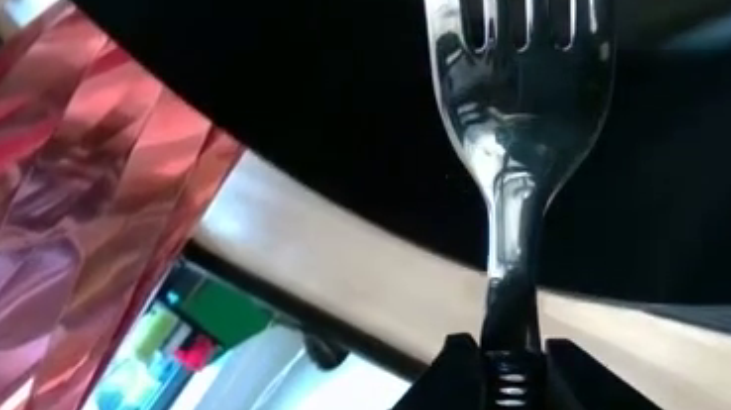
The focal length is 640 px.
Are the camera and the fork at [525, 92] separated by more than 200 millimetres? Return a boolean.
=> false
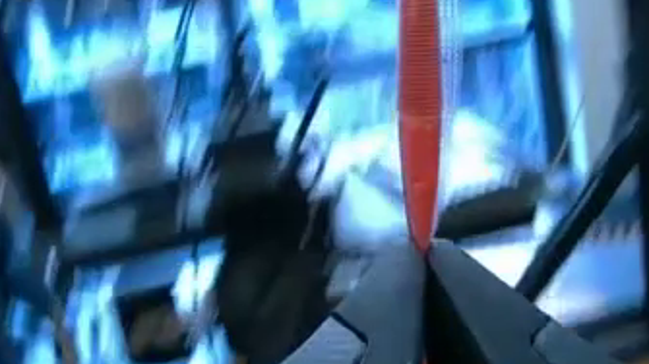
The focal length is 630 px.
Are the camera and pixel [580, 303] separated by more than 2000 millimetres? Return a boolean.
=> false
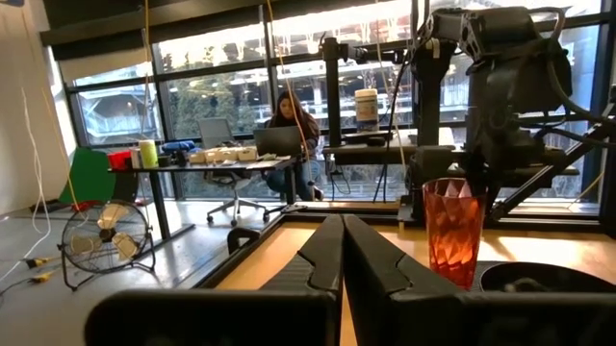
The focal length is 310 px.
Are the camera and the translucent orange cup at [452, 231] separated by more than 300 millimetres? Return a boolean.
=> true
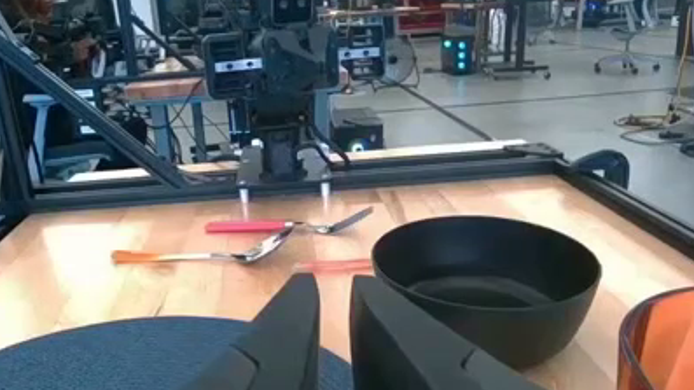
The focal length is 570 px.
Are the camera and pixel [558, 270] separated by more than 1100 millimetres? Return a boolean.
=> false
